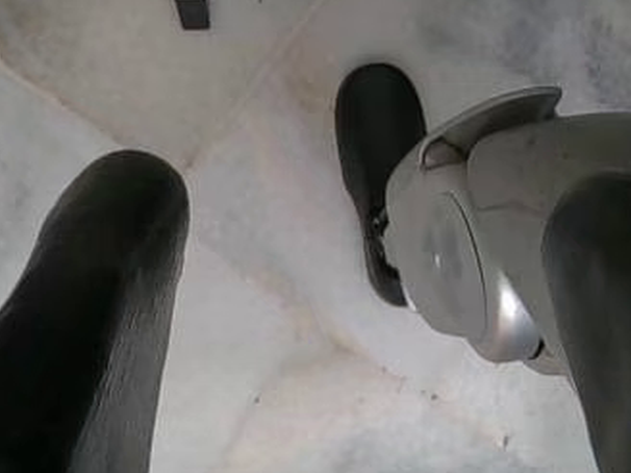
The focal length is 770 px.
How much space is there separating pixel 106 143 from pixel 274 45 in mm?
151

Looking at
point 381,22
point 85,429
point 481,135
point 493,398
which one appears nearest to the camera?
point 85,429

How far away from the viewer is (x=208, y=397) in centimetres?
64.5

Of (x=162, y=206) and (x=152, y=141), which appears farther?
(x=152, y=141)

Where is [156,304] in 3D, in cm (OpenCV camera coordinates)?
(-1.9, 0.8, 9.1)

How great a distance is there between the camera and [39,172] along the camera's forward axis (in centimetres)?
60.1

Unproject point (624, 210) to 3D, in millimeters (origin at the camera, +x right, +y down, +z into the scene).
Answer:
(37, -3, 92)

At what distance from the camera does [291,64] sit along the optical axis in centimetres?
58.7

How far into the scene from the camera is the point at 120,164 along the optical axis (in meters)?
0.10

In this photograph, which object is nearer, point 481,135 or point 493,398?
point 481,135

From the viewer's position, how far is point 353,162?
0.59 meters

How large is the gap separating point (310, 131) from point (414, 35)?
0.11 m

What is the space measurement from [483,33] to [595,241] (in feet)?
1.73

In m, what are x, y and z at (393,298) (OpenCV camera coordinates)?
(0.061, 0.049, 0.615)

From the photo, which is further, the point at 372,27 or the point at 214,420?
the point at 214,420

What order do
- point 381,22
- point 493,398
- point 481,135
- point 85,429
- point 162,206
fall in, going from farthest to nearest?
point 493,398
point 381,22
point 481,135
point 162,206
point 85,429

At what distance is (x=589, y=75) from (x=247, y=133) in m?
0.27

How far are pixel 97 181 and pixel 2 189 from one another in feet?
1.82

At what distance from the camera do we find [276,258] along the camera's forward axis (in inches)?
24.46

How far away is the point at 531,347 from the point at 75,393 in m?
0.24

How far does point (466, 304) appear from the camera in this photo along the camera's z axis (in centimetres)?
29.3

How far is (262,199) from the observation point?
611 mm

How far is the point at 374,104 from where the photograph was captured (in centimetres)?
58.7
